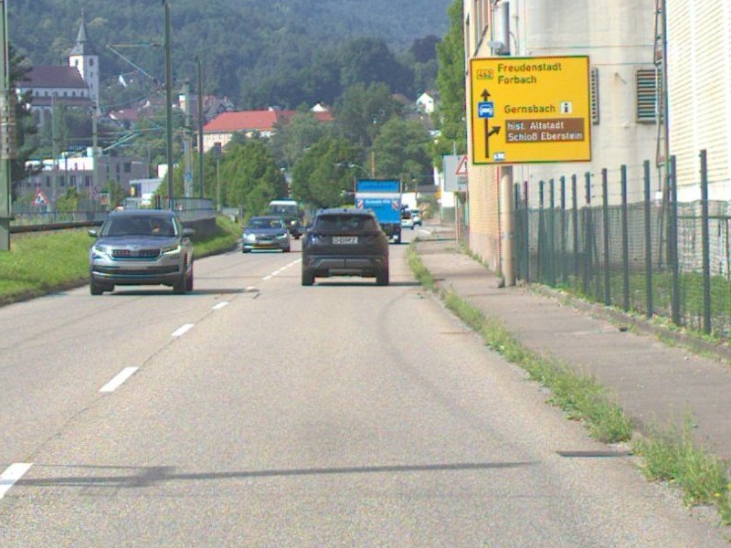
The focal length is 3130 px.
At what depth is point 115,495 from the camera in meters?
16.7

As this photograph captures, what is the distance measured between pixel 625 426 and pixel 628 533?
673 cm

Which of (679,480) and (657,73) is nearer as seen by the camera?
(679,480)

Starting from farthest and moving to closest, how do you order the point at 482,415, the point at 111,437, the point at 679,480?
1. the point at 482,415
2. the point at 111,437
3. the point at 679,480

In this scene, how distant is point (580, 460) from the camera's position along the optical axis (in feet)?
63.4

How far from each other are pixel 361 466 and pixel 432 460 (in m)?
0.56

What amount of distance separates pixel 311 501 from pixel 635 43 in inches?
1865

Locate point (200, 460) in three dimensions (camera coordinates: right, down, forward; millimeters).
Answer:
(-1001, 1125, 18956)

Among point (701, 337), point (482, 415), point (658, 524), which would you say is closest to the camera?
point (658, 524)

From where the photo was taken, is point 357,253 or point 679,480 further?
point 357,253

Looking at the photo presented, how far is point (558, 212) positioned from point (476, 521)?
4084 centimetres

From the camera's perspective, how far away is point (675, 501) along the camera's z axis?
54.2 feet

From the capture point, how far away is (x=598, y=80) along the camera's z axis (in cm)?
5784

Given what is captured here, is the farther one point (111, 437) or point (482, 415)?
point (482, 415)

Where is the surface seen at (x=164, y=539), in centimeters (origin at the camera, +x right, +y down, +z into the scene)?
(-95, 125, 1487)

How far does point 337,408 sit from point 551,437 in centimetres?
334

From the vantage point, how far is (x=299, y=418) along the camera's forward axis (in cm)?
2276

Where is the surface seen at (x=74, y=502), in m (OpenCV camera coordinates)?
(-1.52, 1.19, 16.29)

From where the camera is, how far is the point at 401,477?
1803 centimetres

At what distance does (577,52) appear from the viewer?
190 ft

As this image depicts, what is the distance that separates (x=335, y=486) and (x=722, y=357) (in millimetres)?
12403

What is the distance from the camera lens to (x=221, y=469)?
18.3 meters

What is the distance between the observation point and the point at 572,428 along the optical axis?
22.0 metres
